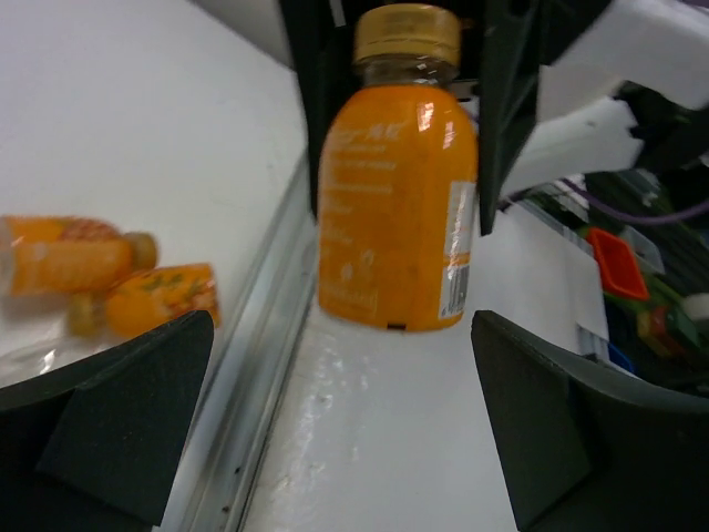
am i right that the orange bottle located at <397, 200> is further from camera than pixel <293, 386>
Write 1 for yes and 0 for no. 0
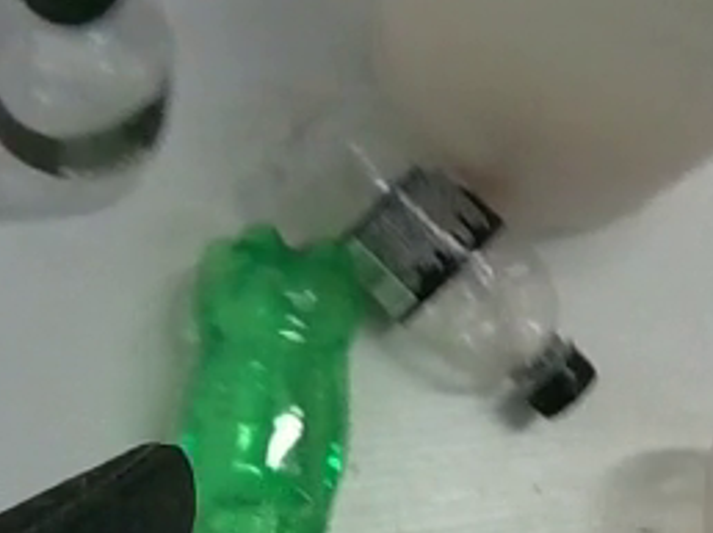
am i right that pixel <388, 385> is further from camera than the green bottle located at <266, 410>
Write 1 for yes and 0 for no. 1
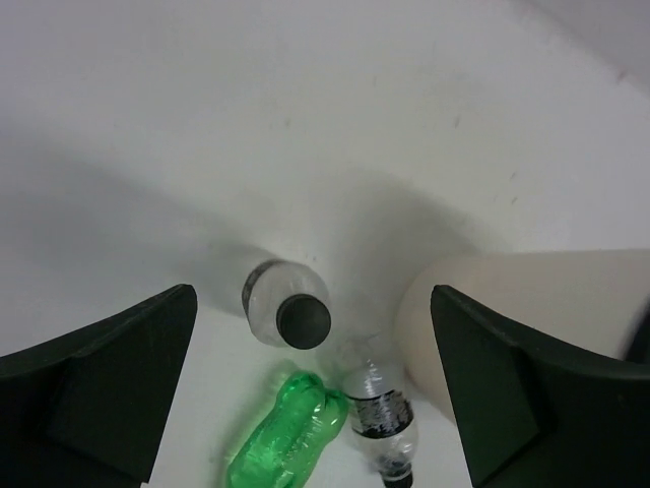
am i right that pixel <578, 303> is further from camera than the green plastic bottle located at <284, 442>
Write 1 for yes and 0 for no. 0
